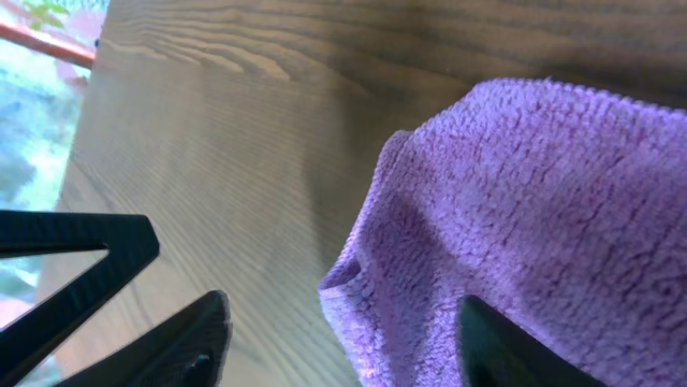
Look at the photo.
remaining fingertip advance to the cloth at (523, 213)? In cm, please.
1.6 centimeters

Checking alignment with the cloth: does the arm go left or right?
right

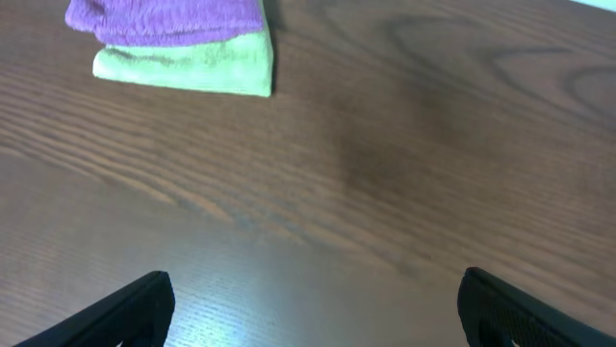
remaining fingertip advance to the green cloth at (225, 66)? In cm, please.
24.3 centimeters

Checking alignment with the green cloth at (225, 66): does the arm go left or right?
left

